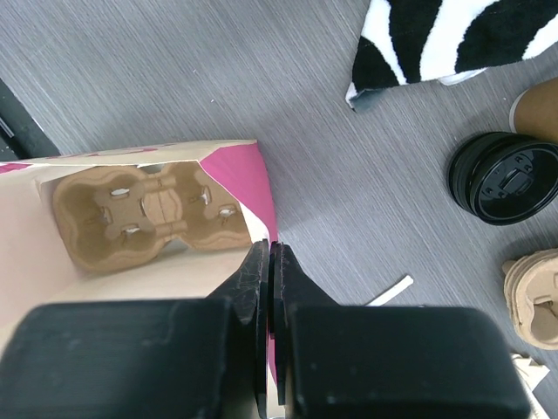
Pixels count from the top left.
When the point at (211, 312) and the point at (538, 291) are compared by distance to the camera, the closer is the point at (211, 312).
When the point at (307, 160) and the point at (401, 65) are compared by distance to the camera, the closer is the point at (401, 65).
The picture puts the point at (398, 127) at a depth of 15 inches.
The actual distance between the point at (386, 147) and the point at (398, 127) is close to 1 inch.
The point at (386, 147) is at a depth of 15 inches.
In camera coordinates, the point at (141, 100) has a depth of 14 inches.
